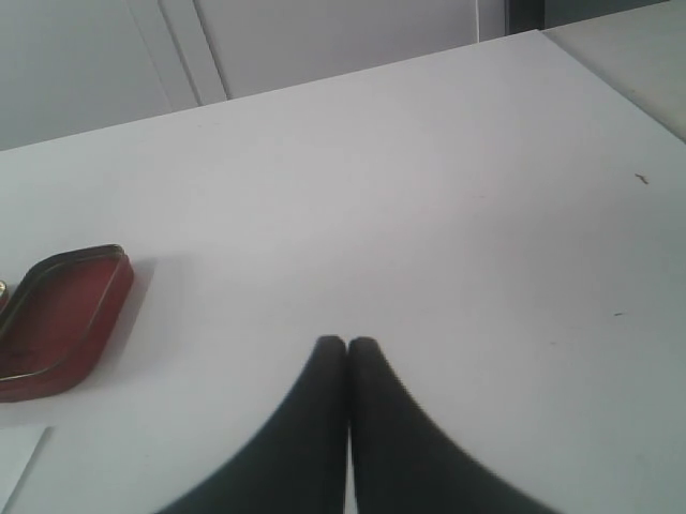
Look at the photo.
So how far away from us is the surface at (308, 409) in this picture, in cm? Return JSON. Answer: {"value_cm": 8.5}
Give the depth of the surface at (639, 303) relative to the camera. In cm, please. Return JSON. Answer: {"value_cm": 32.2}
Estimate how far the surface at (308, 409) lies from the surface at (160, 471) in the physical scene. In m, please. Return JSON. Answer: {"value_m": 0.237}
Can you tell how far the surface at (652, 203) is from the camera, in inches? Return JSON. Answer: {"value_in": 15.4}
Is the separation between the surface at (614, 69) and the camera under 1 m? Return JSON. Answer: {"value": true}
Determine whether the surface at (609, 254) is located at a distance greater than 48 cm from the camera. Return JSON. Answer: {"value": false}
